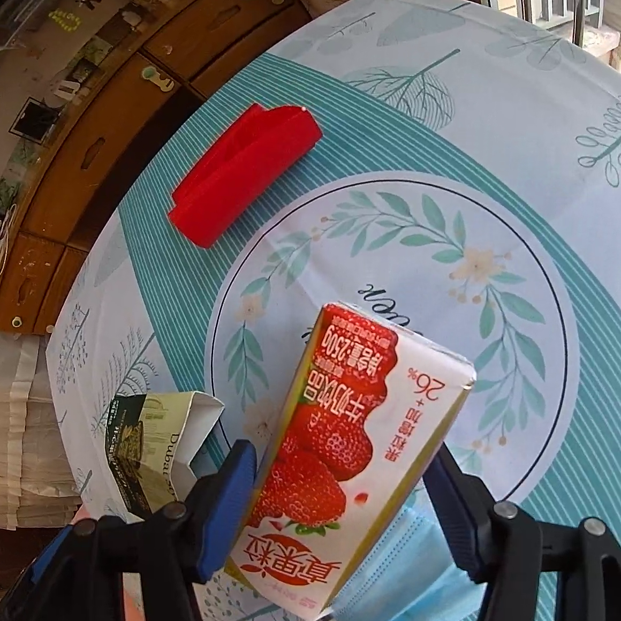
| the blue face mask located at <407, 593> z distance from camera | 12.4 cm. |
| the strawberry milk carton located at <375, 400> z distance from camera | 10.1 cm. |
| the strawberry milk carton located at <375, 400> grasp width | 5.0 cm. |
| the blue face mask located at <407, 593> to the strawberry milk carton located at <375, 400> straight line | 10.3 cm. |
